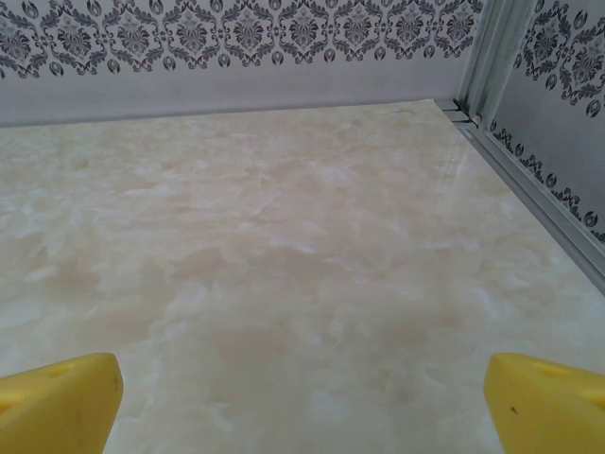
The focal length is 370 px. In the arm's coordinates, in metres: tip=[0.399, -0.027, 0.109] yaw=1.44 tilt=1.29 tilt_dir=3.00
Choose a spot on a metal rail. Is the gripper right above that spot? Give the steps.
Metal rail: at (529, 181)
Going straight down, the gripper lands: below the picture
Gap right in the picture ≈ 0.275 m
Gap up in the picture ≈ 0.318 m
Picture right, in the arm's axes = (cos(yaw), sin(yaw)) = (cos(1.44), sin(1.44)) = (0.130, 0.991)
Picture up, in the arm's axes = (-sin(yaw), cos(yaw)) = (-0.991, 0.130)
Move = gap right × picture right + gap up × picture up = 0.275 × (0.130, 0.991) + 0.318 × (-0.991, 0.130) = (-0.279, 0.314) m
Goal = tip + move = (0.399, -0.027) + (-0.279, 0.314) = (0.120, 0.287) m
Length of the move = √((-0.279)² + 0.314²) = 0.420 m
Lined up (within 0.02 m)? 0.420 ≥ 0.02, so no
